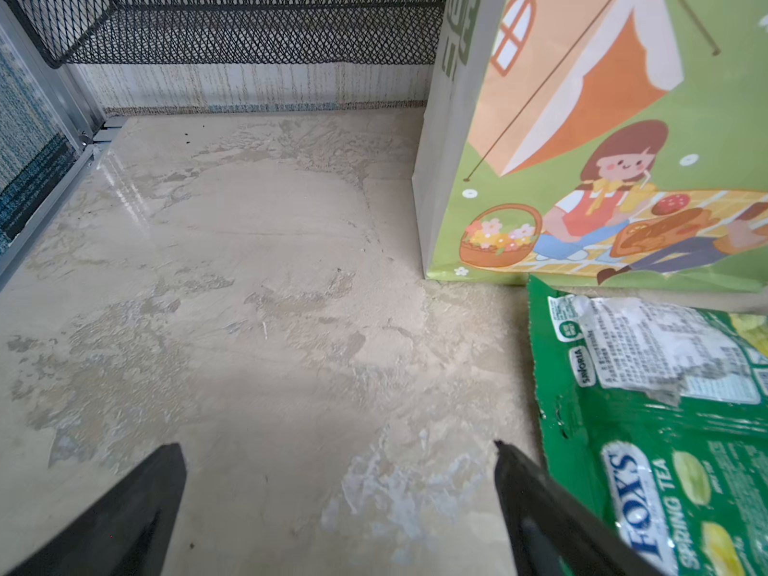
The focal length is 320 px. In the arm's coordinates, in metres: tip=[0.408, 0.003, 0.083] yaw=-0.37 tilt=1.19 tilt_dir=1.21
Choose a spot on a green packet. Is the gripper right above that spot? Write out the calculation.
Green packet: at (676, 399)
Going straight down, the gripper lands at: (336, 505)
Gap right in the picture ≈ 0.153 m
Gap up in the picture ≈ 0.031 m
Picture right, in the arm's axes = (cos(yaw), sin(yaw)) = (cos(-0.37), sin(-0.37)) = (0.932, -0.362)
Picture up, in the arm's axes = (-sin(yaw), cos(yaw)) = (0.362, 0.932)
Move = gap right × picture right + gap up × picture up = 0.153 × (0.932, -0.362) + 0.031 × (0.362, 0.932) = (0.154, -0.026) m
Goal = tip + move = (0.408, 0.003) + (0.154, -0.026) = (0.562, -0.023) m
Length of the move = √(0.154² + (-0.026)²) = 0.156 m
Lined up (within 0.02 m)? 0.156 ≥ 0.02, so no
